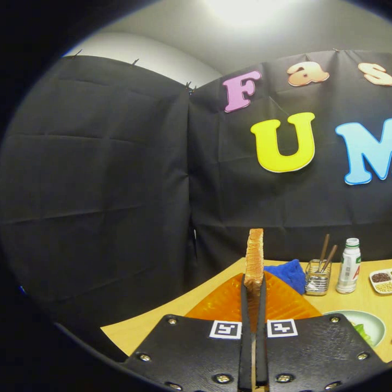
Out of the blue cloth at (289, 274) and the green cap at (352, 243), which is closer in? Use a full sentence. The nearer to the camera, of the blue cloth at (289, 274) and the green cap at (352, 243), is the green cap.
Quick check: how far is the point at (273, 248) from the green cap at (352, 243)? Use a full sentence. The segment joining the point at (273, 248) and the green cap at (352, 243) has a length of 441 millimetres.
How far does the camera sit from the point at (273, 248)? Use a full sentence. In camera coordinates, the point at (273, 248) has a depth of 721 millimetres.
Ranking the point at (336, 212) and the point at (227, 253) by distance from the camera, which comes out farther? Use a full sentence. When the point at (336, 212) and the point at (227, 253) are compared by camera distance, the farther is the point at (227, 253).
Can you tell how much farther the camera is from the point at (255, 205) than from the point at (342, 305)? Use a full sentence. Along the viewing axis, the point at (255, 205) lies beyond the point at (342, 305) by 515 millimetres.
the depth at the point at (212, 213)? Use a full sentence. The point at (212, 213) appears at a camera distance of 960 millimetres.
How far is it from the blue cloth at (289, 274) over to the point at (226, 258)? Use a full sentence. The blue cloth at (289, 274) and the point at (226, 258) sit about 496 millimetres from each other.
